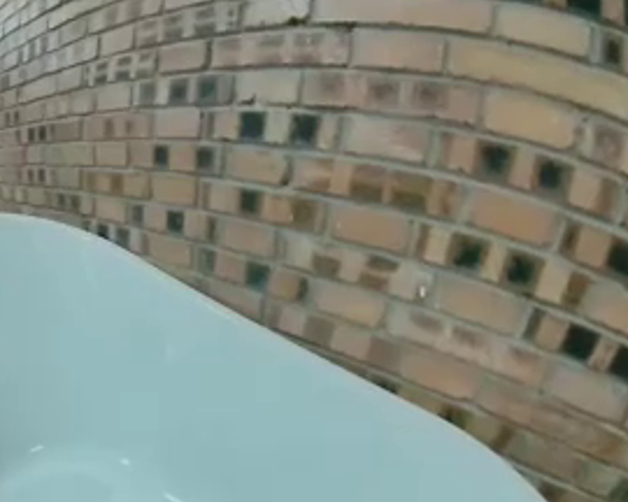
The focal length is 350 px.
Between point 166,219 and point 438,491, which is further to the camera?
point 166,219

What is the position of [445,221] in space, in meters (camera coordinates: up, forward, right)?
(0.042, 0.480, 0.173)

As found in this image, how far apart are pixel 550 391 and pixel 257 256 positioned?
490 mm

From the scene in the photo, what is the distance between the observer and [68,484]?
0.516 meters

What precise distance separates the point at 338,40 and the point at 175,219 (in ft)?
1.346

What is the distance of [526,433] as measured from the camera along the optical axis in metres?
0.452

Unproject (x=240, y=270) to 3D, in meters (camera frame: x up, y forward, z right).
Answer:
(-0.032, 0.610, -0.127)

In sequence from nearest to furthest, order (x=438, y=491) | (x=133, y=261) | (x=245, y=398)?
(x=438, y=491), (x=245, y=398), (x=133, y=261)

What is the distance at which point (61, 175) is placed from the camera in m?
0.782

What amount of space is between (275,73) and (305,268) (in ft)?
1.002

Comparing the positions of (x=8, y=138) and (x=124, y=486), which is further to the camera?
(x=8, y=138)

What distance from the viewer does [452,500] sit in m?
0.410

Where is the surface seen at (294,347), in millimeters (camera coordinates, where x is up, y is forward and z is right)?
(-153, 549, -29)

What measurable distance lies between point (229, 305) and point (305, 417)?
0.248 meters

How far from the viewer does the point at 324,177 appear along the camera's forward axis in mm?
536

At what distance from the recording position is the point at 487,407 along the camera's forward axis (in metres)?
0.474

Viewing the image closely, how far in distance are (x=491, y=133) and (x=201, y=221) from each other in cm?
47.2

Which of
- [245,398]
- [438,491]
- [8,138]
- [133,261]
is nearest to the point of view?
[438,491]

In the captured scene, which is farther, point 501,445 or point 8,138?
point 8,138

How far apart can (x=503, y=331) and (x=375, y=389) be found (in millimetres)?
197

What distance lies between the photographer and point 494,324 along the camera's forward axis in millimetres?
466

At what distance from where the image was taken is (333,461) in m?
0.493

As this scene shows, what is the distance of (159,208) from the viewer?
2.179ft
